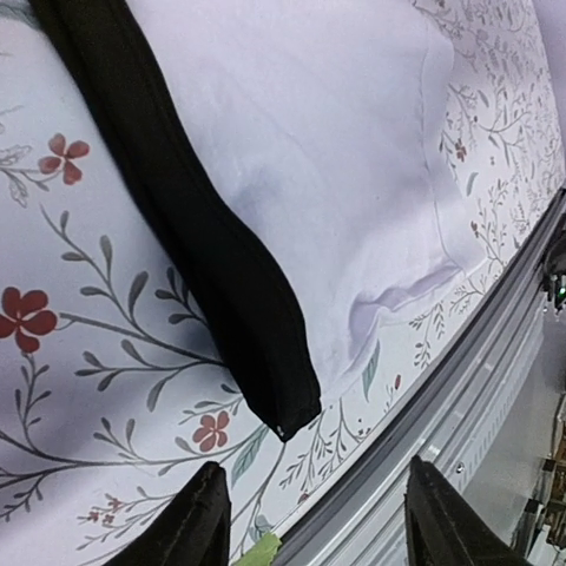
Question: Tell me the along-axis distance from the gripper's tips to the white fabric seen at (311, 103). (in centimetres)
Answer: Looks like 11.5 centimetres.

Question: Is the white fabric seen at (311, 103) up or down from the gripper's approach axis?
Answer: The gripper should go up.

